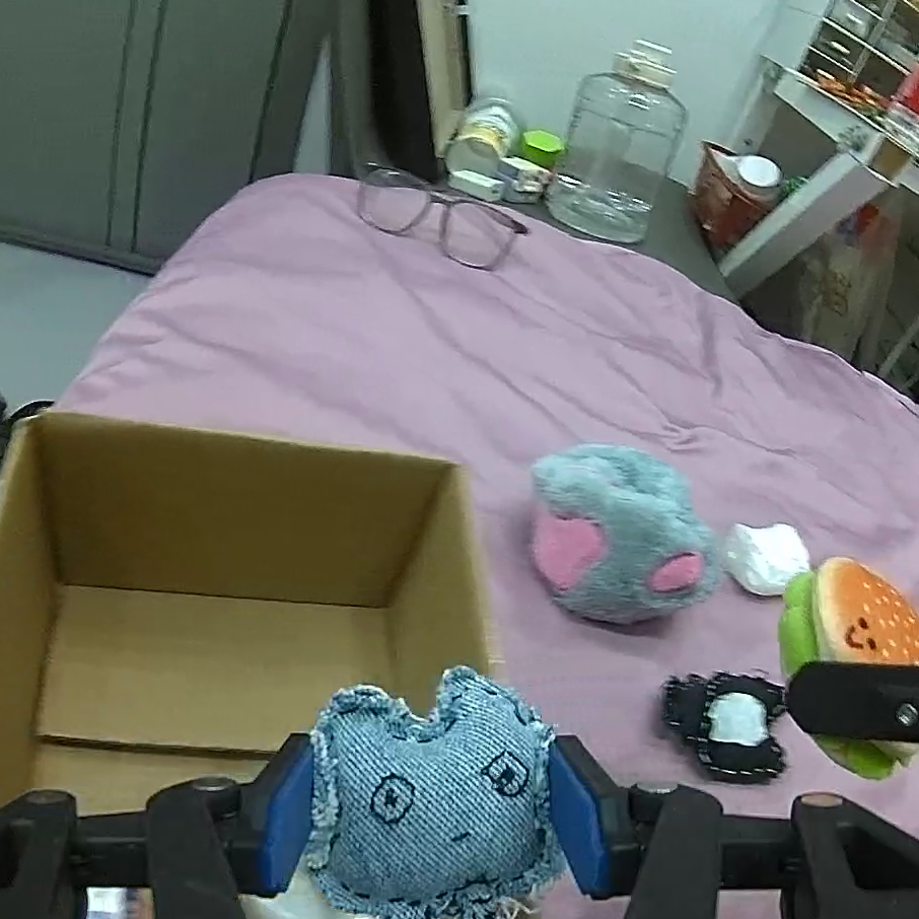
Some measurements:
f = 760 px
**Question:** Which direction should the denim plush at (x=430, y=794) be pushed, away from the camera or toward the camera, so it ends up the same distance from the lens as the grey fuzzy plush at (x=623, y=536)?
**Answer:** Away from the camera

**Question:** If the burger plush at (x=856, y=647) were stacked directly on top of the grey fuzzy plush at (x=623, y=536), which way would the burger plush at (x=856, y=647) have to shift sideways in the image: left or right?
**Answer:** Left

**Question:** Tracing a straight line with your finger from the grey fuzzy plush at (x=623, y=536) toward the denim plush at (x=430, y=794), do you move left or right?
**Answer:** Left

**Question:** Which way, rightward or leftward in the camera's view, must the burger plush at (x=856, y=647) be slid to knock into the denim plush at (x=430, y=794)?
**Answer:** Leftward

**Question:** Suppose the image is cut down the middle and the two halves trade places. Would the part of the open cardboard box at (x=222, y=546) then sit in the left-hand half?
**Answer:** No

